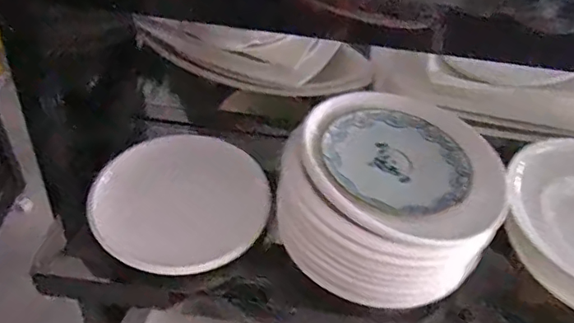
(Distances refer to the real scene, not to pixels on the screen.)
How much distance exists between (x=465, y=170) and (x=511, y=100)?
0.260 meters

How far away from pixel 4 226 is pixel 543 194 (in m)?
1.558

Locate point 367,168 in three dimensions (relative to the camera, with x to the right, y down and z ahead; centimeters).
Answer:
(9.2, 0.8, 63.0)

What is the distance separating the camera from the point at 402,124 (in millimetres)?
689

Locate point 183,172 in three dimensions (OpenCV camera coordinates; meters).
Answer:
(-0.130, 0.014, 0.692)

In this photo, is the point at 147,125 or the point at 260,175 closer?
the point at 260,175

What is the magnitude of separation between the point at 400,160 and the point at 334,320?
0.878 feet

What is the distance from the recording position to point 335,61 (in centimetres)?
88.5

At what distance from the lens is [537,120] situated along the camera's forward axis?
83.5cm

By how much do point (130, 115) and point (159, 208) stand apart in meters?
0.337

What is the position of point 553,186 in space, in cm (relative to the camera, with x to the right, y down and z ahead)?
(33.4, 3.1, 69.1)

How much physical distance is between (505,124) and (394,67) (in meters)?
0.191

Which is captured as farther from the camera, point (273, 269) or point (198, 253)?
point (273, 269)

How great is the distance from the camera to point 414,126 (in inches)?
27.23

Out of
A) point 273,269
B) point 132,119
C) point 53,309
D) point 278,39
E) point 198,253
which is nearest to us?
point 198,253

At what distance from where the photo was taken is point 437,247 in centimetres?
56.8

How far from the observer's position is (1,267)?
1.675 metres

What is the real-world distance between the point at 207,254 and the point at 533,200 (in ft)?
1.344

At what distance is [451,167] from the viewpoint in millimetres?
638

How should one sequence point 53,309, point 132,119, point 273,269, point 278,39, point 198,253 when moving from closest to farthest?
1. point 198,253
2. point 273,269
3. point 278,39
4. point 132,119
5. point 53,309

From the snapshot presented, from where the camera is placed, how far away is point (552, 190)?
69.0cm

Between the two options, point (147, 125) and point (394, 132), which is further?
point (147, 125)

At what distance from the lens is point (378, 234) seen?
0.577m
